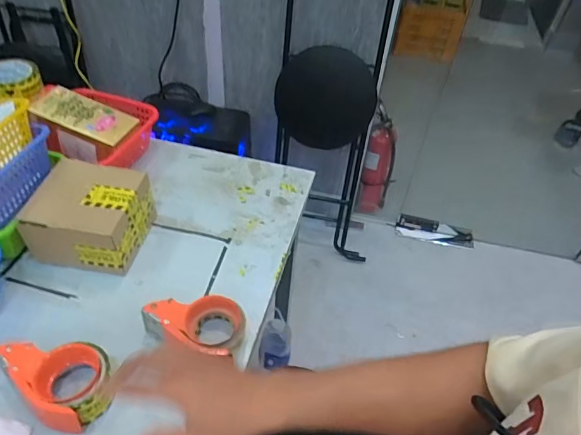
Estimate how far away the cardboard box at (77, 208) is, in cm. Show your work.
Edge pixels: (17, 216), (155, 216)
Actual span ≈ 22.6 cm
Span in pixels = 155 − 17 = 138 px
Focal length ≈ 450 px
Distance = focal length × actual span / span in pixels = 450 × 22.6 / 138 = 73.7 cm
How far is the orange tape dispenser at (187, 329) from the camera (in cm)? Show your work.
Edge pixels: (141, 309), (245, 330)
Actual span ≈ 15.0 cm
Span in pixels = √((245 − 141)² + (330 − 309)²) = 106 px
Distance = focal length × actual span / span in pixels = 450 × 15.0 / 106 = 63.7 cm
